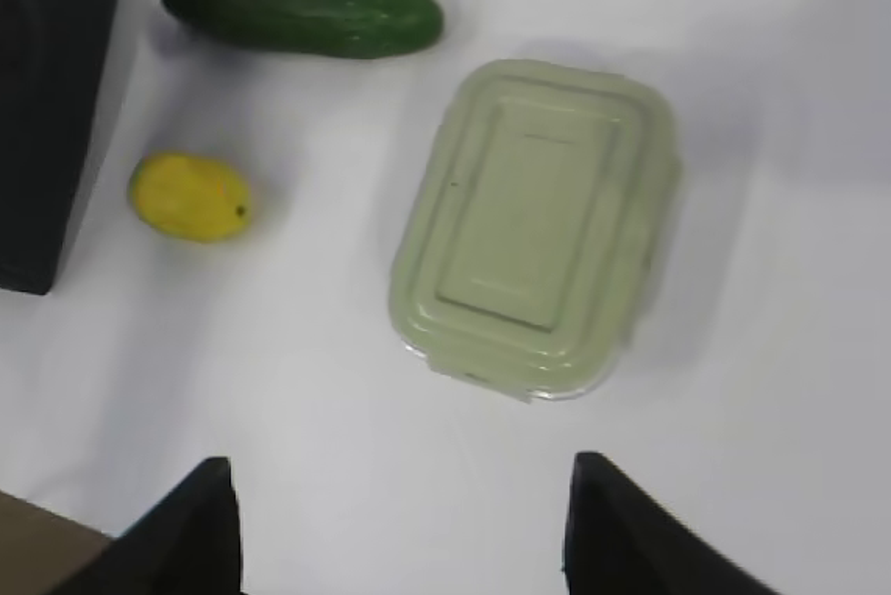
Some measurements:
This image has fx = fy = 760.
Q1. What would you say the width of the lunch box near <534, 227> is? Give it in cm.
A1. 11.3

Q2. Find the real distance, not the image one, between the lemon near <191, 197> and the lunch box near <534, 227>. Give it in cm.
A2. 18.0

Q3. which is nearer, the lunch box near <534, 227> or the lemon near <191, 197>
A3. lunch box

